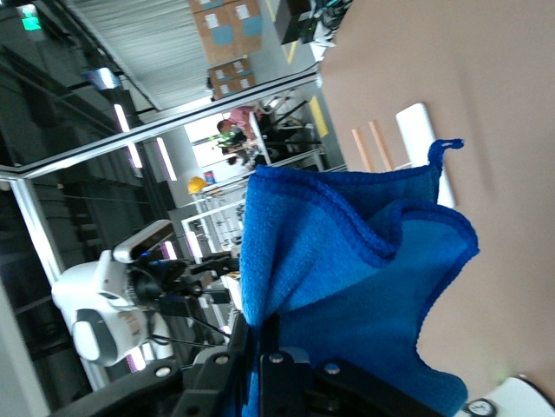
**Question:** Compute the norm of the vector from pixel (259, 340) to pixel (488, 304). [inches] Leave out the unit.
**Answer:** 30.1

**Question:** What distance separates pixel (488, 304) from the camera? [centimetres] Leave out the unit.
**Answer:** 72.4

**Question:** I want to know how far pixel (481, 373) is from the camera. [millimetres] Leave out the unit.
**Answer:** 844

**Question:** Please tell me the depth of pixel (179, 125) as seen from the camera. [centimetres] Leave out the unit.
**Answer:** 121.4

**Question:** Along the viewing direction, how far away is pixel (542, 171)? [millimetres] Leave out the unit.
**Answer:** 493

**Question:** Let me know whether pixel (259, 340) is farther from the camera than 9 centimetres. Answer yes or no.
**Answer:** yes

